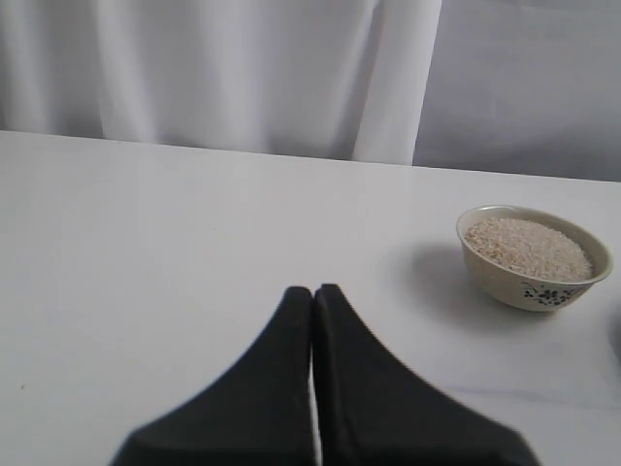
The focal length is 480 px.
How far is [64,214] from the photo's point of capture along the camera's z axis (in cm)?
52.0

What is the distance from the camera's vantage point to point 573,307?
422mm

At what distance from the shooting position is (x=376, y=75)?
632 mm

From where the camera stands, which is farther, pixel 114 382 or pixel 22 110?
pixel 22 110

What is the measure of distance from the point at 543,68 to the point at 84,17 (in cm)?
60.1

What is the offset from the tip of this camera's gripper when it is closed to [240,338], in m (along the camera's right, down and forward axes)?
(-0.055, 0.066, 0.249)

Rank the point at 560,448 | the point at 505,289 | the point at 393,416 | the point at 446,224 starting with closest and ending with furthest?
the point at 393,416, the point at 560,448, the point at 505,289, the point at 446,224

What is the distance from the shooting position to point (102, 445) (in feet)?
0.957

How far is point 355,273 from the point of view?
1.480 ft

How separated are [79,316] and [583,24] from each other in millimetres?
648

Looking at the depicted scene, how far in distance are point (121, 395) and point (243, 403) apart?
298 mm

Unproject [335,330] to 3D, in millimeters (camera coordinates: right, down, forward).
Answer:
(5, 23, 92)

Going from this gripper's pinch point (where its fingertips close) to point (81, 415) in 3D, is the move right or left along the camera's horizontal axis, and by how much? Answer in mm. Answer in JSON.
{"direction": "left", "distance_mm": 147}

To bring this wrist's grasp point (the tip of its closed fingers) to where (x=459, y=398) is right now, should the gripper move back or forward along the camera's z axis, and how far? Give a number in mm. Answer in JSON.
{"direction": "forward", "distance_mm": 213}

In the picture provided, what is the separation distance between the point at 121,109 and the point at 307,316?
663mm

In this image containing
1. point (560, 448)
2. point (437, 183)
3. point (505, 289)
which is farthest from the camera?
point (437, 183)

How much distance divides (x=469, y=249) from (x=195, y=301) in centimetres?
23.5

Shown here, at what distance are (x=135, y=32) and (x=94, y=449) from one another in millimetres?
521

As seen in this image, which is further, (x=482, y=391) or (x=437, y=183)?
(x=437, y=183)

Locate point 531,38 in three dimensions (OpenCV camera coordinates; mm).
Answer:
(281, -219, 610)

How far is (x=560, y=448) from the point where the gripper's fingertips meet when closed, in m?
0.266

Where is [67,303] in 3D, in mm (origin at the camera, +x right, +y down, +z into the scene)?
(-198, 76, 396)

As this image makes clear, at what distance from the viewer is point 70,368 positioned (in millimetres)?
340

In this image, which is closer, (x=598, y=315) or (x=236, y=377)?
(x=236, y=377)

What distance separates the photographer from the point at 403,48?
0.601m

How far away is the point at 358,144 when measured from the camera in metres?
0.689

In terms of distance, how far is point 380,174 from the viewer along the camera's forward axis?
65.1 cm
